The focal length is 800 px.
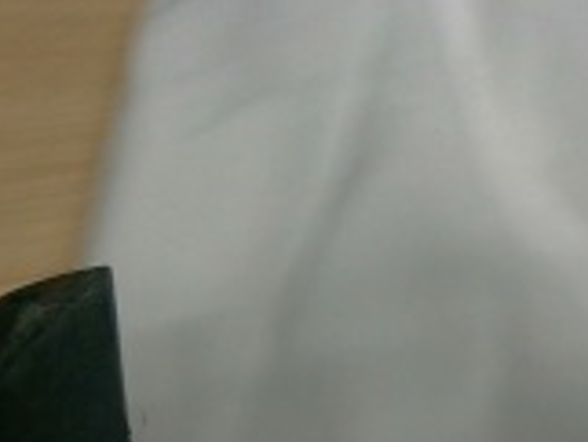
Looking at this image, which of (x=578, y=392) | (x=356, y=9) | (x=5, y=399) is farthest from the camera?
(x=356, y=9)

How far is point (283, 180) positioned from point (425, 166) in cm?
2.8

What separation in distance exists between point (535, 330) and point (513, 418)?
0.67 inches

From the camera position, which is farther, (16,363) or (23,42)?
(23,42)

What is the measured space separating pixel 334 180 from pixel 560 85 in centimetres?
5.5

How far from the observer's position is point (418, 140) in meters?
0.163

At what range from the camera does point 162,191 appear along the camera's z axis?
161 mm

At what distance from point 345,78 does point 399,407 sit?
0.076 meters

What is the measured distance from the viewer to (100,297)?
0.096 m

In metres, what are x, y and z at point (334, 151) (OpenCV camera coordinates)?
(0.009, -0.014, 0.162)

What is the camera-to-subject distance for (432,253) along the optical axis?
0.482 ft

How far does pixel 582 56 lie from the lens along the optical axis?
172 mm

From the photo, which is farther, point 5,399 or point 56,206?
point 56,206

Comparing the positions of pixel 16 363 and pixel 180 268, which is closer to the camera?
pixel 16 363

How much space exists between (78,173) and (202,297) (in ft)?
0.137

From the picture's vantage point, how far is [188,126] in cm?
17.1

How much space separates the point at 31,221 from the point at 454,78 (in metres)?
0.092

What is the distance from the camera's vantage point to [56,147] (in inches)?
6.83

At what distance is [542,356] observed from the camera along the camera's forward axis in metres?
0.133

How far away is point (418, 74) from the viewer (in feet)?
0.569

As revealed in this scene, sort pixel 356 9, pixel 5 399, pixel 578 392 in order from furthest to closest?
pixel 356 9 > pixel 578 392 > pixel 5 399

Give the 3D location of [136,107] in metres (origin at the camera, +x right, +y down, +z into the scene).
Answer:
(-0.032, -0.024, 0.176)

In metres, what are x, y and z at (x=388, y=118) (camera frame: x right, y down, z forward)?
(0.020, -0.021, 0.167)
